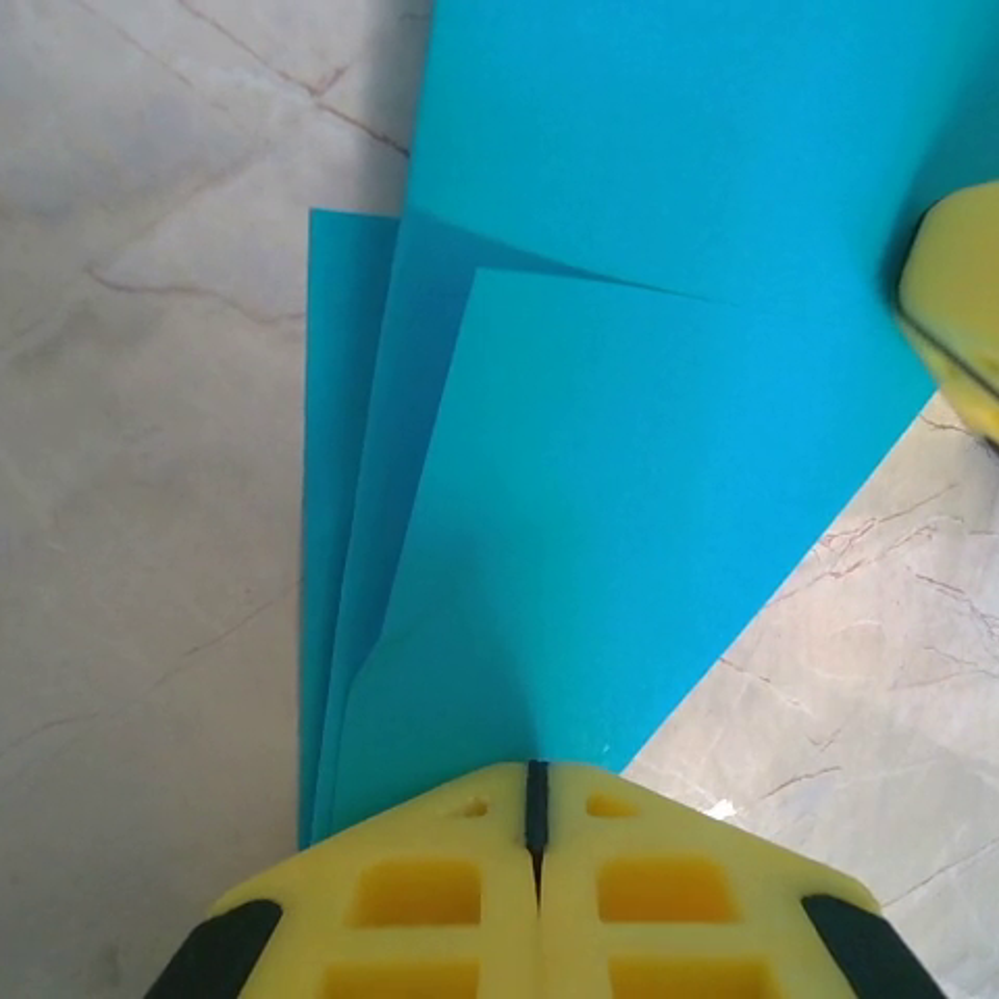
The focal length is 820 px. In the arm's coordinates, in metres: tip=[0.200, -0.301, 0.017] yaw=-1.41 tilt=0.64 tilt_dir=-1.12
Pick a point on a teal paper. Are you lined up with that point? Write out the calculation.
Teal paper: pixel (746, 155)
Going straight down, the gripper lands at: (522, 799)
Offset right in the picture ~ 0.027 m
Offset up in the picture ~ 0.071 m
Picture right, in the arm's axes = (cos(yaw), sin(yaw)) = (cos(-1.41), sin(-1.41)) = (0.160, -0.987)
Picture up, in the arm's axes = (-sin(yaw), cos(yaw)) = (0.987, 0.160)
Move = offset right * picture right + offset up * picture up = 0.027 * (0.160, -0.987) + 0.071 * (0.987, 0.160) = (0.074, -0.015) m
Goal = tip + move = (0.200, -0.301) + (0.074, -0.015) = (0.274, -0.316) m
Distance to move = sqrt(0.074**2 + (-0.015)**2) = 0.076 m
Lined up (within 0.02 m)? 0.076 >= 0.02, so no
